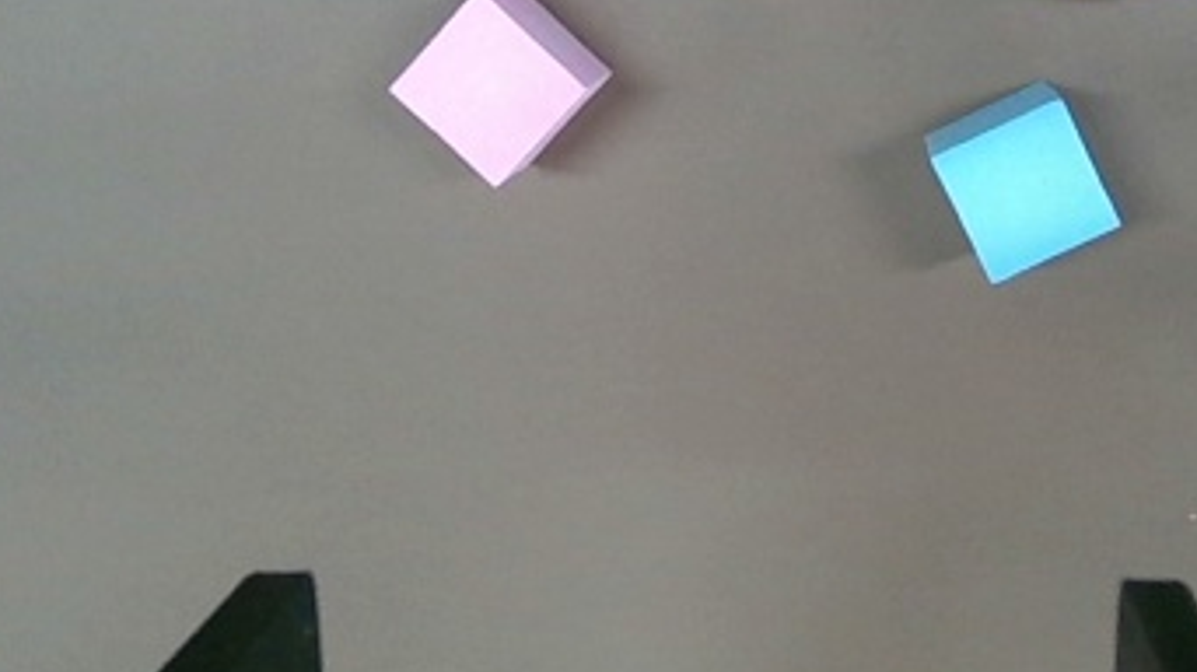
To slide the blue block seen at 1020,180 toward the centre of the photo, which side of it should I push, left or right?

right

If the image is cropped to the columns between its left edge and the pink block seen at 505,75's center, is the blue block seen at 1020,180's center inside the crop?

no

